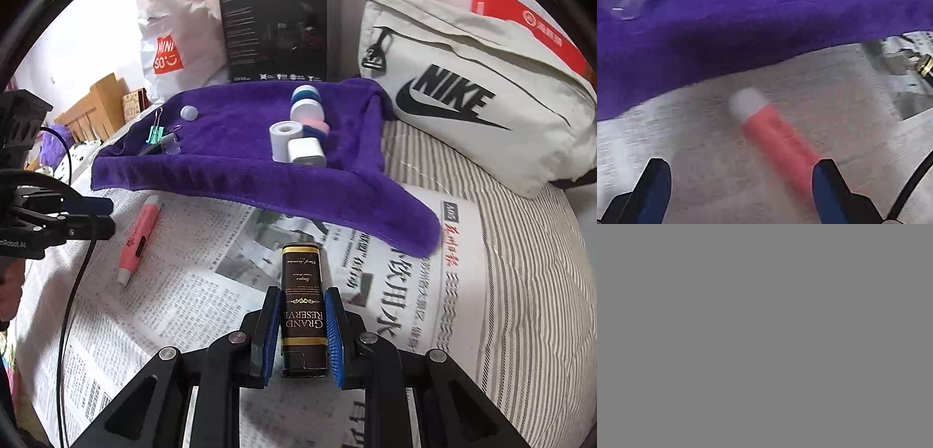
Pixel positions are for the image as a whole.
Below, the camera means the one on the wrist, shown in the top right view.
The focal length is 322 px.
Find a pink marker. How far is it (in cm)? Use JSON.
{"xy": [773, 134], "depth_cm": 14.5}
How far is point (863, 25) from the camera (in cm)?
19.0
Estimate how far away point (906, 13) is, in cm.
20.2
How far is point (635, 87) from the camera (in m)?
0.136
